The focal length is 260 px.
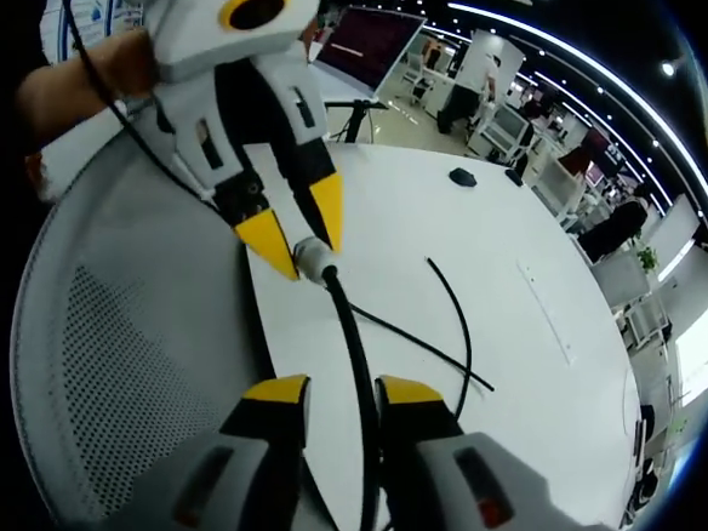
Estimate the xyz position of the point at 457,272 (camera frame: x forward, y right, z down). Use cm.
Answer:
(44.9, 19.3, 1.2)

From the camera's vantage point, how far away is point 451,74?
3.76 meters

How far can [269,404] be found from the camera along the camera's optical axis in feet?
0.27

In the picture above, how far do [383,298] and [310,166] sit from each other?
0.27m

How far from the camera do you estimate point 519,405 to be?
0.31 m

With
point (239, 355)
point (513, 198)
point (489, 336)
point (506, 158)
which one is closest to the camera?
point (239, 355)

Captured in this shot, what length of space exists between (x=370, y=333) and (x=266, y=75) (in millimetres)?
305

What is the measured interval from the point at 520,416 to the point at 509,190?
793 millimetres

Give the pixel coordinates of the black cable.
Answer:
(350,325)

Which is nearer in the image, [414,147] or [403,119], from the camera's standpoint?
[414,147]

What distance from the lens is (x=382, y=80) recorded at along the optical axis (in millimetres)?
451

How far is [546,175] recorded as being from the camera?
1.66 metres

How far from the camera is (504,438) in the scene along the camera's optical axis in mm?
274

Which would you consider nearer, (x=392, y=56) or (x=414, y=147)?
(x=392, y=56)

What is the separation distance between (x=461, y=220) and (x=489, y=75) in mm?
3242

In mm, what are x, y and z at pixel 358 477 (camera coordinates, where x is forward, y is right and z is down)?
(214, 7, 237)

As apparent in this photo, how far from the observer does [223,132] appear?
96 mm

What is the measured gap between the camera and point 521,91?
12.675 ft
